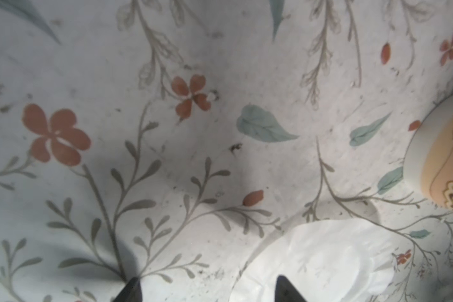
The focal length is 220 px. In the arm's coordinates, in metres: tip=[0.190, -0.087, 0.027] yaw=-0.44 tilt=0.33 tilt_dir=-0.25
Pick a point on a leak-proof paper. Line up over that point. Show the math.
Leak-proof paper: at (315, 273)
Spot straight below the gripper: (196, 262)
Error right in the picture: about 0.081 m
Error up in the picture: about -0.035 m
Picture right, in the arm's axes = (cos(yaw), sin(yaw)) = (cos(-0.44), sin(-0.44)) = (0.905, -0.426)
Picture up, in the arm's axes = (-sin(yaw), cos(yaw)) = (0.426, 0.905)
Move = error right * picture right + error up * picture up = 0.081 * (0.905, -0.426) + (-0.035) * (0.426, 0.905) = (0.058, -0.066) m
Goal = tip + move = (0.190, -0.087) + (0.058, -0.066) = (0.248, -0.153) m
Distance to move = sqrt(0.058^2 + (-0.066)^2) = 0.088 m
Already lined up (within 0.02 m)? 0.088 >= 0.02, so no
